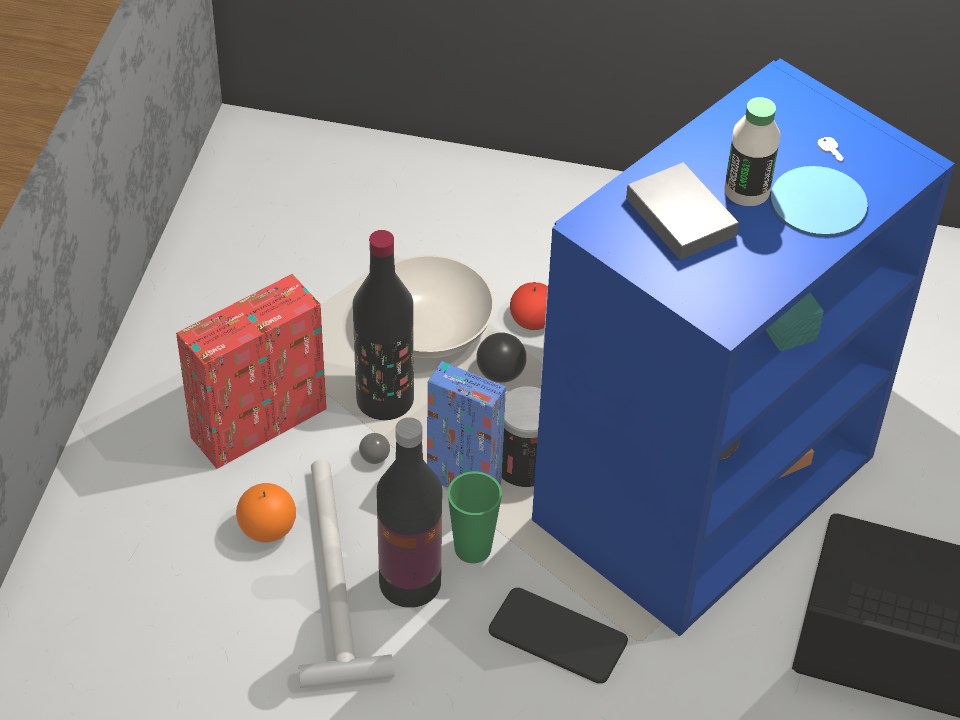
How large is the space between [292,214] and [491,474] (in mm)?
581

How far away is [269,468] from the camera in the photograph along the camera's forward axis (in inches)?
100.93

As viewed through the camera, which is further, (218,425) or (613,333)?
(218,425)

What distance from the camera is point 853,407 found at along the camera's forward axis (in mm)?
2419

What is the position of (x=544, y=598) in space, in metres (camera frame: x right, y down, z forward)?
(0.078, 0.290, 2.434)

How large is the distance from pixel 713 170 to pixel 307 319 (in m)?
0.573

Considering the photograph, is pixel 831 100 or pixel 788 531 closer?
pixel 831 100

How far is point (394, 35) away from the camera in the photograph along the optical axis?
2835mm

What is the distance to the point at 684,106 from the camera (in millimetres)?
2815

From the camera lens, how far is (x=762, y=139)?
2082 millimetres

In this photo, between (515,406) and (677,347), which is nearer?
(677,347)

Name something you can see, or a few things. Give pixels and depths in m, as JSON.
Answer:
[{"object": "bottle", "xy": [409, 523], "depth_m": 2.299}, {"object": "box", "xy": [253, 370], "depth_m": 2.474}]

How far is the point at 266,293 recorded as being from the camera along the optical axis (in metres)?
2.481

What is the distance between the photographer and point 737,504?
231.2cm

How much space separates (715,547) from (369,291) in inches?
20.93

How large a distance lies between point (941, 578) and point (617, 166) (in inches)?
31.90

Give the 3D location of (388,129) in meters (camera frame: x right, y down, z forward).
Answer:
(-0.136, -0.342, 2.975)

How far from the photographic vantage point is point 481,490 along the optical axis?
244.2cm
